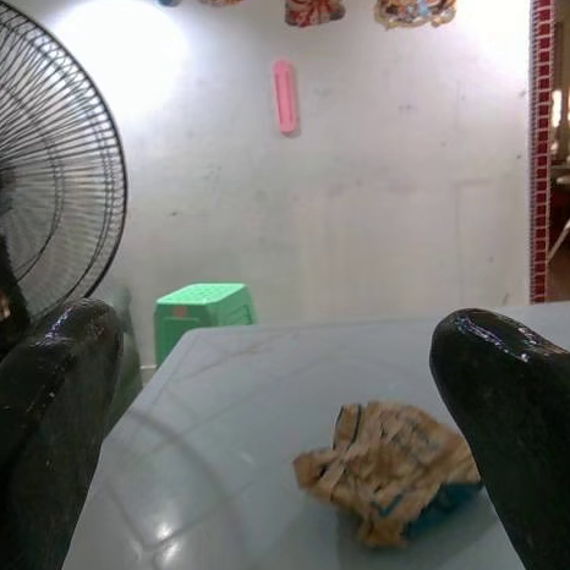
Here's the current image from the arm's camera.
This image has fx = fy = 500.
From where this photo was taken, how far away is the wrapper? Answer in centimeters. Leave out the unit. 33.1
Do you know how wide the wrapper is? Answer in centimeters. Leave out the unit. 9.9
